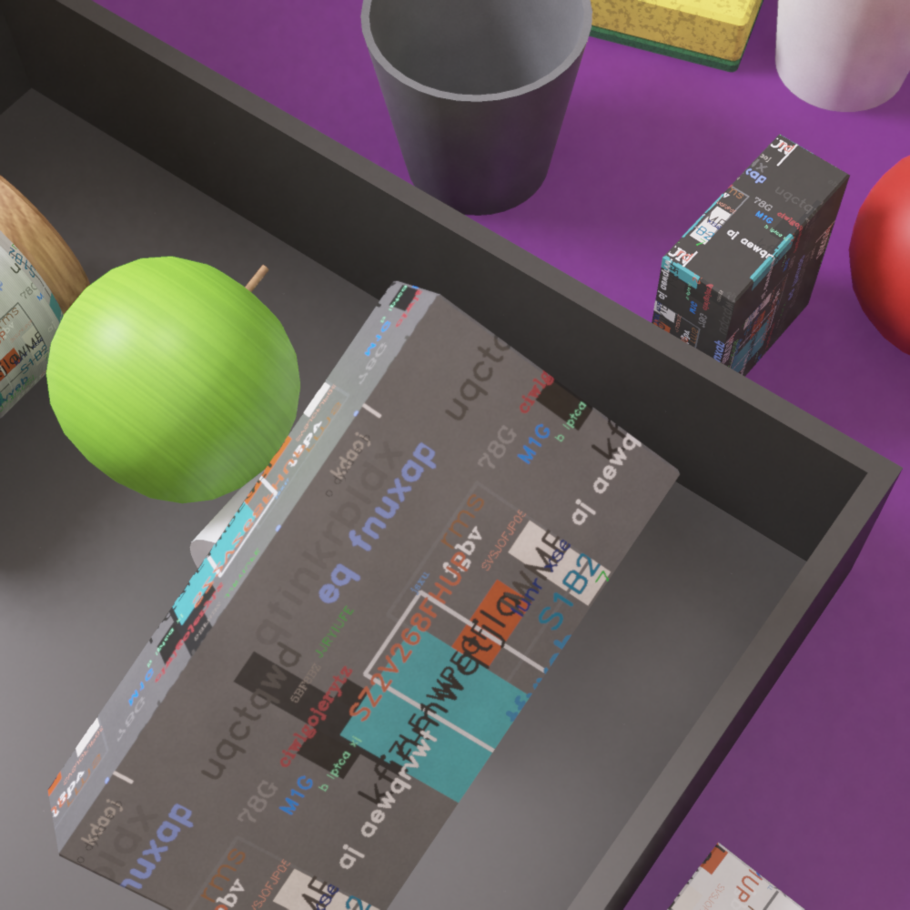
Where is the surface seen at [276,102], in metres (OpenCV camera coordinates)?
(-0.076, -0.150, 0.634)

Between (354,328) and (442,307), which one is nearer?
(442,307)

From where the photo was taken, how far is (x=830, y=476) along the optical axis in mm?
471

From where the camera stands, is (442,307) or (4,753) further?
(4,753)

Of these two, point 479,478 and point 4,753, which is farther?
point 4,753

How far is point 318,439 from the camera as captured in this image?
38.2 centimetres

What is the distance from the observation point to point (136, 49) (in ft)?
1.805

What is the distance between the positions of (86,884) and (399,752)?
5.62 inches

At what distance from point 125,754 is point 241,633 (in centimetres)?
4.1

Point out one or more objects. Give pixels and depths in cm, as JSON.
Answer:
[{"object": "box", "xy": [752, 257], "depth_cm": 49.3}]

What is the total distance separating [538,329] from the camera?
20.41 inches

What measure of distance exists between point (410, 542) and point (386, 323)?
0.058m

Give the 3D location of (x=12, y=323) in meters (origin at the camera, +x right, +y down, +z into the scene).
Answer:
(-0.149, -0.044, 0.502)

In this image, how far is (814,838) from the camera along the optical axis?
1.566 feet

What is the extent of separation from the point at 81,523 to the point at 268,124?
158mm

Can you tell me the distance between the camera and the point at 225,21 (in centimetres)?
65.7

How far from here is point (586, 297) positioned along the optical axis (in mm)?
490

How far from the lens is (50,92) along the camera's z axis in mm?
627
